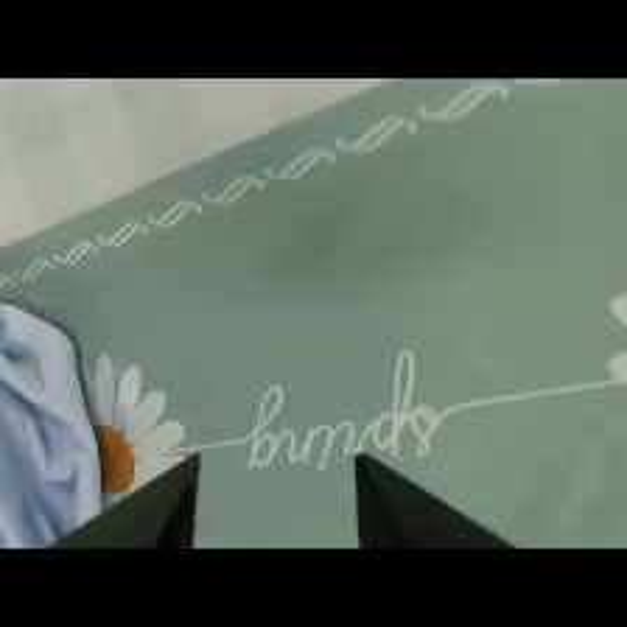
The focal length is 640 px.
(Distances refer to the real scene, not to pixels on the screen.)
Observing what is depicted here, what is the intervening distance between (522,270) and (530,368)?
38 mm

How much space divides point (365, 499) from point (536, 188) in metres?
0.135

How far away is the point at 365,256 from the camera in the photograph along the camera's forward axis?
0.271 metres

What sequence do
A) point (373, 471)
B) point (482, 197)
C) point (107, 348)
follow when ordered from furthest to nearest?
point (107, 348) → point (482, 197) → point (373, 471)

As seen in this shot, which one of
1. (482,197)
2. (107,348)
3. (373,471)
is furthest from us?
(107,348)

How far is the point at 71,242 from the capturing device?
1.148ft

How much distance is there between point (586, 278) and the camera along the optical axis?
0.761 feet

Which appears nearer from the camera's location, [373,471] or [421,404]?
[373,471]

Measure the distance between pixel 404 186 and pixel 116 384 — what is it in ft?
0.618

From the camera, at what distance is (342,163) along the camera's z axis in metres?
0.269

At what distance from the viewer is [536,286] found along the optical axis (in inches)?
9.47

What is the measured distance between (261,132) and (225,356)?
10.5cm

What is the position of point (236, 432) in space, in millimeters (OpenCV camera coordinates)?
(-18, 42, 318)

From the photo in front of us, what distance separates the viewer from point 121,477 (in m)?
0.363

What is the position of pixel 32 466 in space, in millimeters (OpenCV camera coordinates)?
(-145, 71, 389)

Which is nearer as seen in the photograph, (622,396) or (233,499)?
(622,396)

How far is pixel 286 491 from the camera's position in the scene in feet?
1.014

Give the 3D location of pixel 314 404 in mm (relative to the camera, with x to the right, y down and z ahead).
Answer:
(20, 26, 294)

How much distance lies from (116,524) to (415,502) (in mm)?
71

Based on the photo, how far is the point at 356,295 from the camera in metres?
0.275

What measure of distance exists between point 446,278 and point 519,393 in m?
0.053

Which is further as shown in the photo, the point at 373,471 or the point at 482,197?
the point at 482,197

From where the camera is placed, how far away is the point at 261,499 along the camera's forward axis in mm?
317
